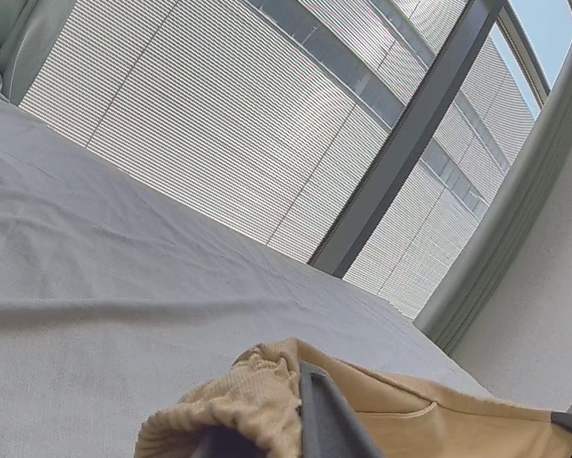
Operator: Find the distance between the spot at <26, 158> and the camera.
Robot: Depth: 53.5 centimetres.
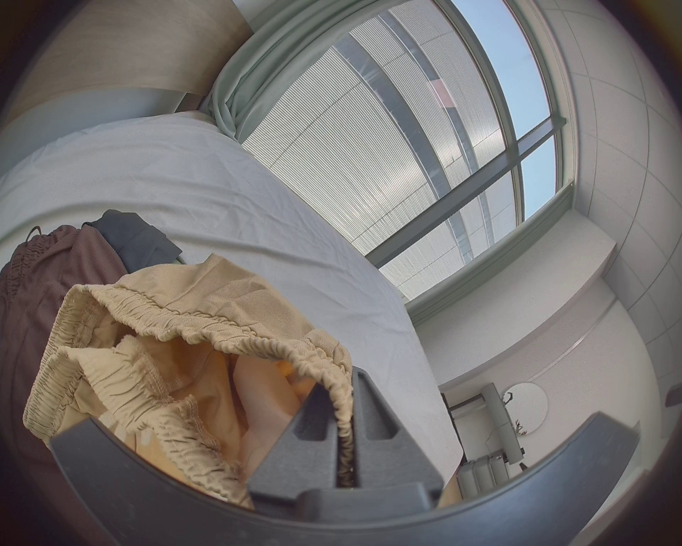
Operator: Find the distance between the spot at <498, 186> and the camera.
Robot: Depth: 120.8 centimetres.
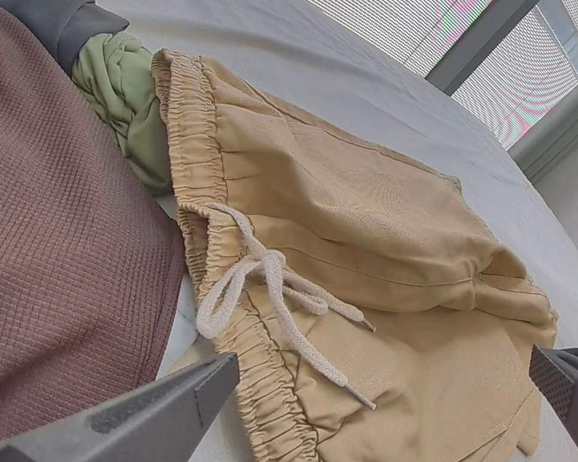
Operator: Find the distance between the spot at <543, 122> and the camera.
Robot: Depth: 133.9 centimetres.
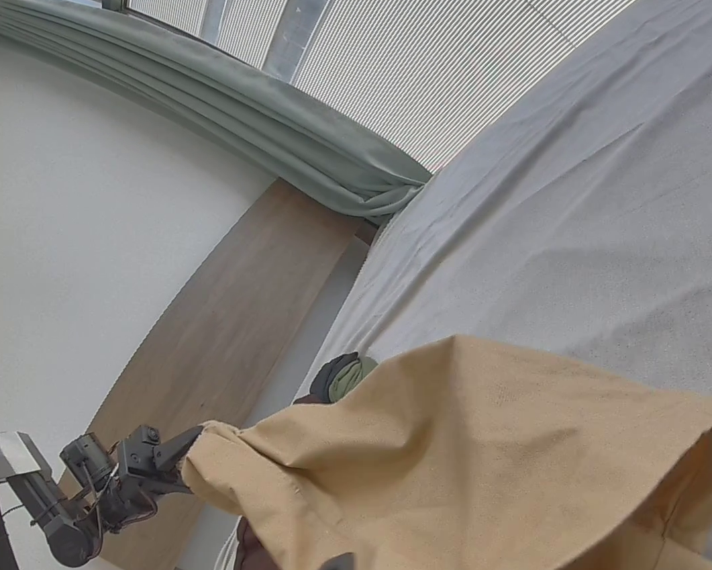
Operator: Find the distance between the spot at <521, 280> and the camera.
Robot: Depth: 35.3 centimetres.
